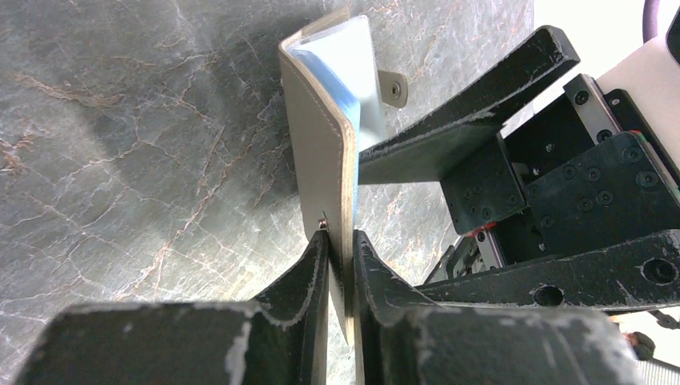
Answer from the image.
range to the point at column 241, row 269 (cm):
19.5
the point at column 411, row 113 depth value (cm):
30.3
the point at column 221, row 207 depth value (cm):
17.9
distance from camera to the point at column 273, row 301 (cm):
7.7
